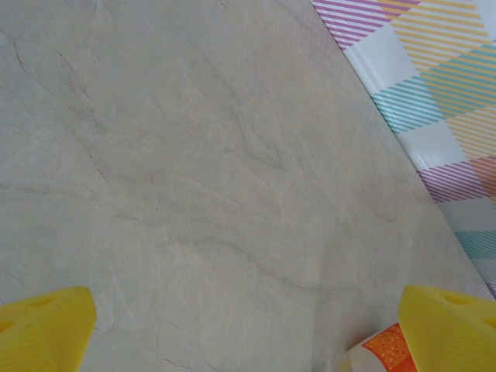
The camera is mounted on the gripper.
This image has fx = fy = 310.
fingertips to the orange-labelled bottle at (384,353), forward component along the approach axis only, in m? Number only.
0.163
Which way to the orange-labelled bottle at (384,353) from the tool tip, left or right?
right
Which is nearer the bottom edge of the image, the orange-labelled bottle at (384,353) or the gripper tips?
the orange-labelled bottle at (384,353)
